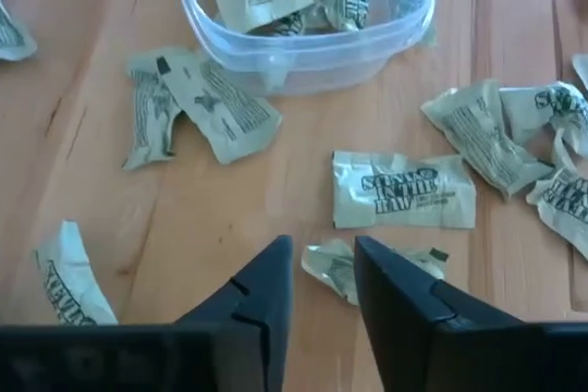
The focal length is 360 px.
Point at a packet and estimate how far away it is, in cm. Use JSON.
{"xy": [394, 190], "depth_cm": 15.0}
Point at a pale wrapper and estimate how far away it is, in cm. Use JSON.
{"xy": [73, 292], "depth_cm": 12.5}
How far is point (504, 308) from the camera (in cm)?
14.4
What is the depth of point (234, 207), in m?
0.15
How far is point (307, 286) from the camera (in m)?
0.14
